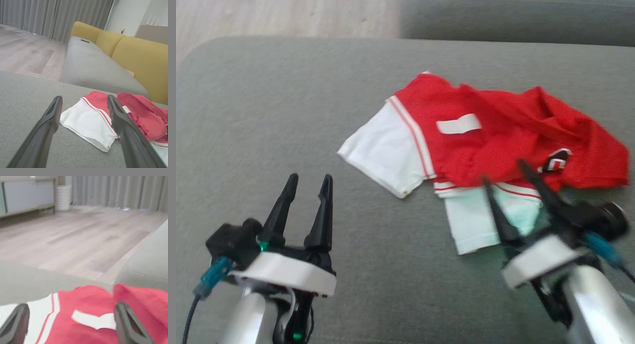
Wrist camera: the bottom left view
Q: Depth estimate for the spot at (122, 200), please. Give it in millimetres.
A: 3819 mm
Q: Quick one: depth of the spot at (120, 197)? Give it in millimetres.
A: 3816 mm
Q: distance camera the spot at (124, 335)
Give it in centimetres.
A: 8.4 cm
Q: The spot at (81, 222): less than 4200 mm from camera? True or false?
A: true
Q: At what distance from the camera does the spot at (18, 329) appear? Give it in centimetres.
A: 8.7 cm
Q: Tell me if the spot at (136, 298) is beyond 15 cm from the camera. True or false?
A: true
